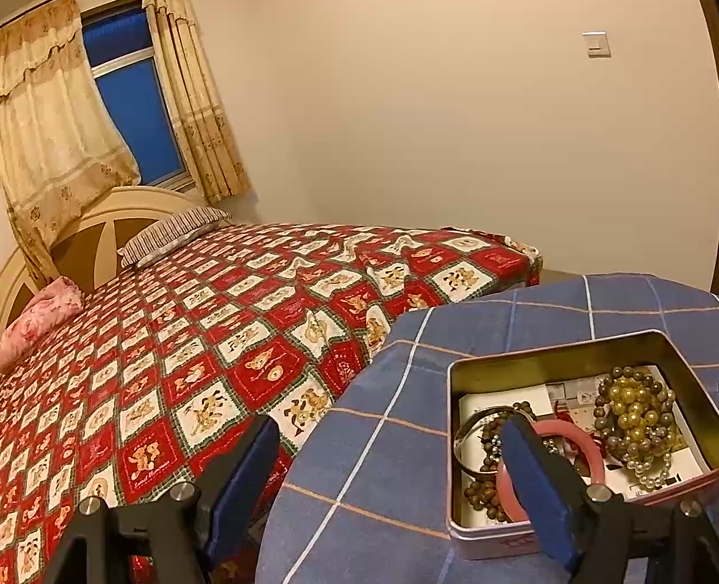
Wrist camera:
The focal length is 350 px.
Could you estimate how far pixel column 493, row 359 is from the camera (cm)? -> 27 centimetres
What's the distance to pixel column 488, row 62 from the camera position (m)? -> 1.10 metres
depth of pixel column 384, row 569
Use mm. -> 170 millimetres
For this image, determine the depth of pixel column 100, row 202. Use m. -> 1.55 metres
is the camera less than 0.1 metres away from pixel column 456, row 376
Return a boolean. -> False
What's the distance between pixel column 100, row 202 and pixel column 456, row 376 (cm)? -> 210 centimetres
